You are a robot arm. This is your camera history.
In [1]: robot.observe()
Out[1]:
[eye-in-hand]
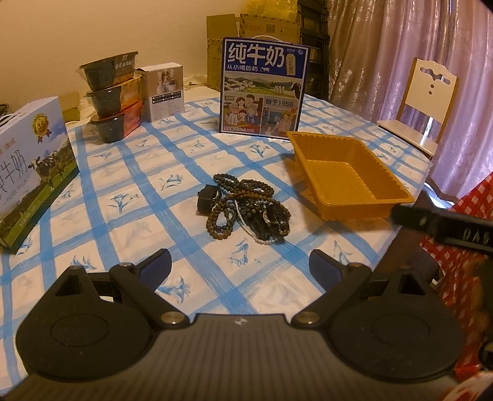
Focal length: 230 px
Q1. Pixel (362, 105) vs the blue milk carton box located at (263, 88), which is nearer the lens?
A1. blue milk carton box located at (263, 88)

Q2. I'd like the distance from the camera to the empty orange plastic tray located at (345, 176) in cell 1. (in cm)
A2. 51.5

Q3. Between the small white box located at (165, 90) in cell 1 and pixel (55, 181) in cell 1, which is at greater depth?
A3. small white box located at (165, 90) in cell 1

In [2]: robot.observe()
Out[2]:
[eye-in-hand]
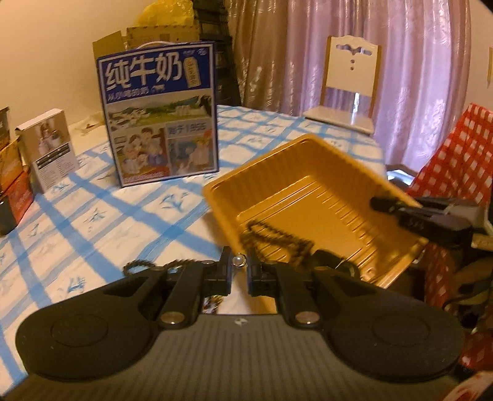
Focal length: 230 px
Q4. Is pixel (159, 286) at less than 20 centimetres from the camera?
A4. yes

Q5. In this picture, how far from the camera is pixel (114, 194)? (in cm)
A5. 43.8

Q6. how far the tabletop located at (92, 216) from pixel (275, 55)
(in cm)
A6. 170.1

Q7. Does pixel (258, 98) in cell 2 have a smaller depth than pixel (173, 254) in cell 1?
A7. no

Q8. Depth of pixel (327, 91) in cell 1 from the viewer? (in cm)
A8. 183.1

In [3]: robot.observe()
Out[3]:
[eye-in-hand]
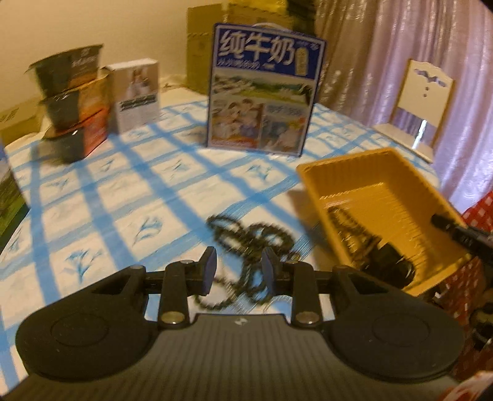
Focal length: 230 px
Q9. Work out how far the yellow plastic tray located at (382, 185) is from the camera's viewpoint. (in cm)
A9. 39.9

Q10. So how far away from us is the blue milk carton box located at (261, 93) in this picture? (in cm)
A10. 44.4

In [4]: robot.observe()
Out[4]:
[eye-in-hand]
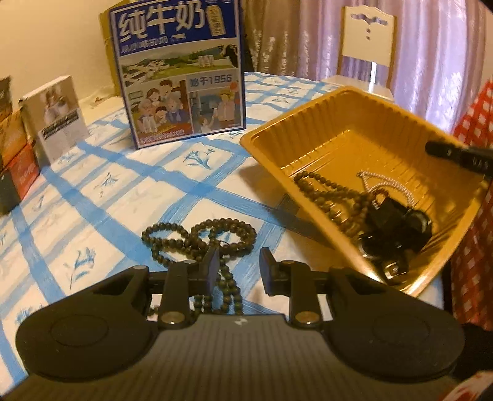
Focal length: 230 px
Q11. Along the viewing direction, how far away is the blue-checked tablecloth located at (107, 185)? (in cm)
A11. 33.0

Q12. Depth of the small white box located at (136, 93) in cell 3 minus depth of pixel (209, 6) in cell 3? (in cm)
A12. -14.3

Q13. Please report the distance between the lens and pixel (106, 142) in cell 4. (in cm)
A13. 45.8

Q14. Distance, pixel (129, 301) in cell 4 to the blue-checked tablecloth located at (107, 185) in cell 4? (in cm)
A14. 32.6

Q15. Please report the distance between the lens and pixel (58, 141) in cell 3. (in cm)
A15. 37.8

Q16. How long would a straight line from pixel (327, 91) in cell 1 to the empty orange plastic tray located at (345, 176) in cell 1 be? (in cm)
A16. 168.1

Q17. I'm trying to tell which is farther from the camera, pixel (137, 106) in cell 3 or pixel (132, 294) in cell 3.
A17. pixel (137, 106) in cell 3

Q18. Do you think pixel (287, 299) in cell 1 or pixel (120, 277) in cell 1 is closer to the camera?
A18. pixel (120, 277) in cell 1

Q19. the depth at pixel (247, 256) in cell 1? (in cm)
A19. 33.0

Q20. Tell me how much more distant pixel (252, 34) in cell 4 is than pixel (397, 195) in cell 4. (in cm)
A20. 129.6

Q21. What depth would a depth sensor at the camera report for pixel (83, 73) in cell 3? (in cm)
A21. 36.5

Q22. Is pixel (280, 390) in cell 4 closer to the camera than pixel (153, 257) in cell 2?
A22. yes

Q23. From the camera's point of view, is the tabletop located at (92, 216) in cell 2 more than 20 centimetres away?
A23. yes

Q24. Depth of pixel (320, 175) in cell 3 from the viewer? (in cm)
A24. 38.6

